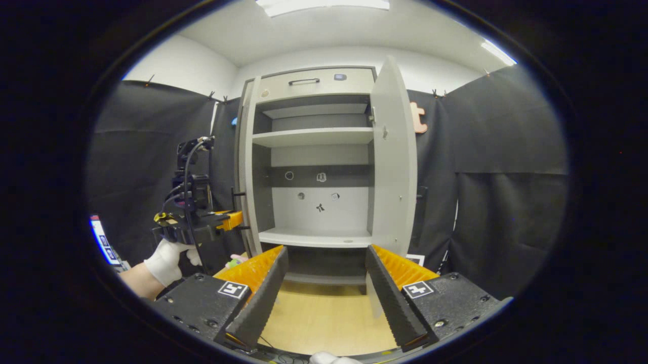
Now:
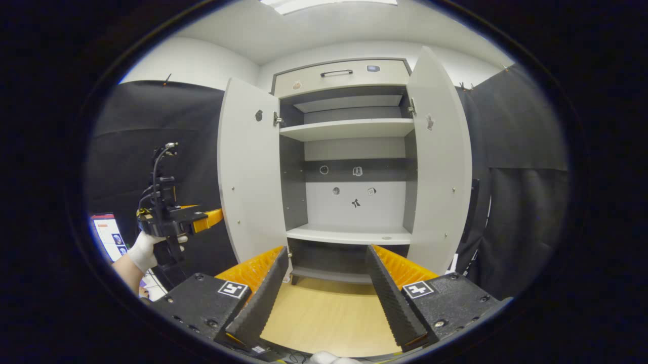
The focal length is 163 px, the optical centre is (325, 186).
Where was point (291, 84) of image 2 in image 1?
[260, 92]
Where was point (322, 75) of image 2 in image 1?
[290, 83]
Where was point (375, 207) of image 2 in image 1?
[339, 211]
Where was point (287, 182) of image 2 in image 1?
[257, 187]
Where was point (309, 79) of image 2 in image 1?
[277, 87]
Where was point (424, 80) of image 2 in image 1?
[383, 91]
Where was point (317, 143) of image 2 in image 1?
[283, 150]
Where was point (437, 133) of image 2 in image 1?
[390, 142]
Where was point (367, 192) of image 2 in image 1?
[331, 198]
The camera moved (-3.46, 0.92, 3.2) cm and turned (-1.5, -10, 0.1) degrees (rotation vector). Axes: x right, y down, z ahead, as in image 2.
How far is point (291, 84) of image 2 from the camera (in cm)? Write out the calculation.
In image 1: (260, 92)
Lens distortion: too large to triangulate
Depth ~ 51.4 cm
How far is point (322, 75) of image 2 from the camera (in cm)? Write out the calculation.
In image 1: (290, 83)
Lens distortion: too large to triangulate
Depth ~ 47.2 cm
